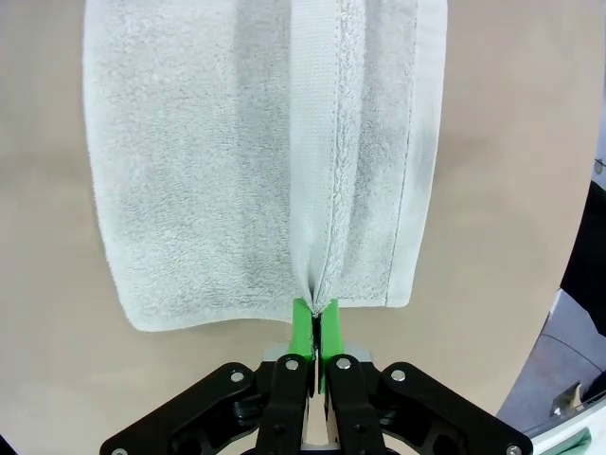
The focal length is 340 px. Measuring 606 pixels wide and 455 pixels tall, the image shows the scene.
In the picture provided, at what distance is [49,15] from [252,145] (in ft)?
0.447

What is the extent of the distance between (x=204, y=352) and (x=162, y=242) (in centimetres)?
8.0

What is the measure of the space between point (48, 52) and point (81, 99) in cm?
3.6

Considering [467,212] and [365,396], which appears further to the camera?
[467,212]

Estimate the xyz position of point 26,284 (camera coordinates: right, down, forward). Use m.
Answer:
(-0.184, 0.033, 0.172)

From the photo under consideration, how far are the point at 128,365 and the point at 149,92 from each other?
17.8cm

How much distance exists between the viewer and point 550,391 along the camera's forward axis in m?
1.923

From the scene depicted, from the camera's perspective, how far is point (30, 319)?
0.183m

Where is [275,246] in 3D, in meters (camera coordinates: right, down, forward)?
(-0.015, 0.007, 0.181)

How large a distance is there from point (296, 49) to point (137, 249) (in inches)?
5.11

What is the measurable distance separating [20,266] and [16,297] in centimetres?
2.9

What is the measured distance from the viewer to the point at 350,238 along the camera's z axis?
18.4 centimetres

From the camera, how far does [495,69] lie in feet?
0.506

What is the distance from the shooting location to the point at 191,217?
16.9 centimetres

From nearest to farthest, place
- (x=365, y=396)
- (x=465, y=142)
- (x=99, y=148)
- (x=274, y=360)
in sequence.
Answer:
(x=365, y=396) → (x=274, y=360) → (x=99, y=148) → (x=465, y=142)

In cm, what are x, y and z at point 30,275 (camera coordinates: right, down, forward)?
(-17.6, 2.6, 17.0)

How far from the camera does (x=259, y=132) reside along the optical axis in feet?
0.513

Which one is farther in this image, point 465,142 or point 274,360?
point 465,142

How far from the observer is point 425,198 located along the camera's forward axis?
18.0cm

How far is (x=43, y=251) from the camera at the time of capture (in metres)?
0.165

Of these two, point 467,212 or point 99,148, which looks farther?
point 467,212

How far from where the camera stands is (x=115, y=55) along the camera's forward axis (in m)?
0.131

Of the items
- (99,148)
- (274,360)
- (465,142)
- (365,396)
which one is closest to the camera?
(365,396)
